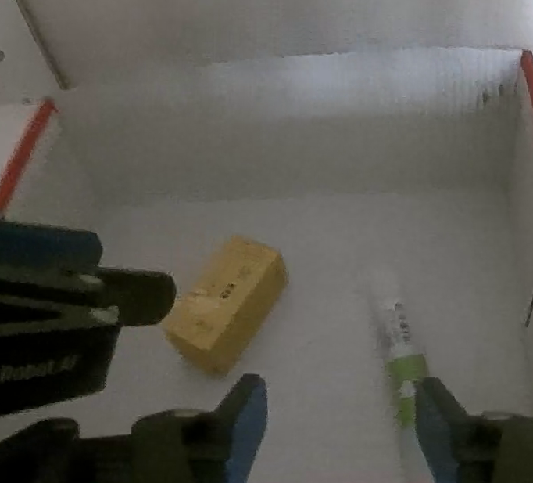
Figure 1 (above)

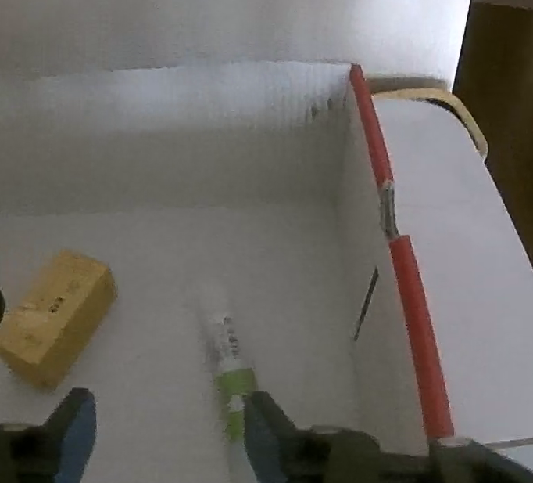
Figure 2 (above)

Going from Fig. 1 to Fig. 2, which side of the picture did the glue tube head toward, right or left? left
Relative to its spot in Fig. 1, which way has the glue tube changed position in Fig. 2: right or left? left
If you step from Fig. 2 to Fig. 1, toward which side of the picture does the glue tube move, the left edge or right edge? right edge
